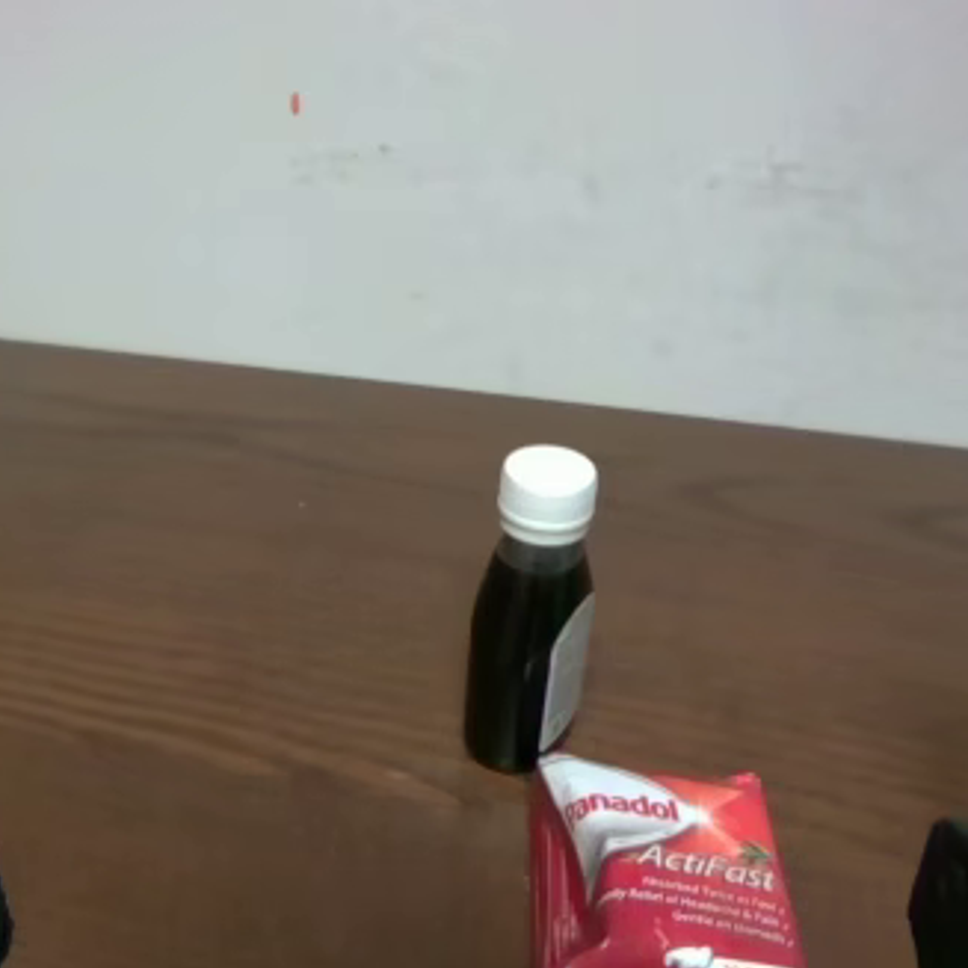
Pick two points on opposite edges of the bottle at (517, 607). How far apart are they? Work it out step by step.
Real size ≈ 3.7 cm
Edge pixels: (478, 601), (589, 618)
Apparent size = √((589 − 478)² + (618 − 601)²) = 112 px
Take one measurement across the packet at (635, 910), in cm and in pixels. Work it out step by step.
Real size ≈ 7.1 cm
Edge pixels: (534, 910), (788, 910)
Apparent size = 788 − 534 = 254 px
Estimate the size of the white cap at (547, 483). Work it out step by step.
Real size ≈ 3.1 cm
Edge pixels: (547, 445), (547, 543)
Apparent size = 543 − 445 = 98 px
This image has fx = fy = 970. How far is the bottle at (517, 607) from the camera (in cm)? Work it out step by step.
Depth = focal length × real size / apparent size = 970 × 3.7 / 112 = 32.0 cm
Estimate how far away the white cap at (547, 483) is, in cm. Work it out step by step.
Depth = focal length × real size / apparent size = 970 × 3.1 / 98 = 30.7 cm
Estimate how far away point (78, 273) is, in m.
0.644
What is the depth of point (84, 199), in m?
0.616
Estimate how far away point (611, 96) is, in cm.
52.4
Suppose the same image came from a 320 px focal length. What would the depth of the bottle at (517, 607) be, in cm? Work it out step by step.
Depth = focal length × real size / apparent size = 320 × 3.7 / 112 = 10.6 cm
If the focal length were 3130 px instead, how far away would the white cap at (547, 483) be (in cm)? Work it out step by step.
Depth = focal length × real size / apparent size = 3130 × 3.1 / 98 = 99.0 cm
